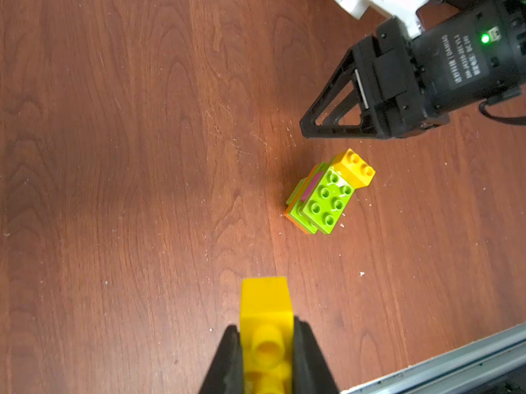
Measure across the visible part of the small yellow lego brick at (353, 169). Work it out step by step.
True size ≈ 3.9 cm
Edge pixels: (338, 155), (369, 183)
Apparent size = √((369 - 338)² + (183 - 155)²) = 42 px
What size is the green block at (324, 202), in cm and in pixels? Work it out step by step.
True size ≈ 5.0 cm
Edge pixels: (313, 222), (341, 176)
Apparent size = √((341 - 313)² + (222 - 176)²) = 54 px
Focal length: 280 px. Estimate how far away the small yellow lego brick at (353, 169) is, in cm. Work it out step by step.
Depth = focal length × true size / apparent size = 280 × 3.9 / 42 = 26.0 cm
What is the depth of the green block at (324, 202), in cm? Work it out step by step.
Depth = focal length × true size / apparent size = 280 × 5.0 / 54 = 25.9 cm
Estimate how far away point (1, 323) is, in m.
0.230
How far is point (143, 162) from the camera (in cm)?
28.1
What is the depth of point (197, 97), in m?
0.308
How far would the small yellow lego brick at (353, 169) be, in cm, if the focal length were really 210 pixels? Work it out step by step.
Depth = focal length × true size / apparent size = 210 × 3.9 / 42 = 19.5 cm
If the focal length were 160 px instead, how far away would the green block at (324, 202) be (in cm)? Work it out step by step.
Depth = focal length × true size / apparent size = 160 × 5.0 / 54 = 14.8 cm
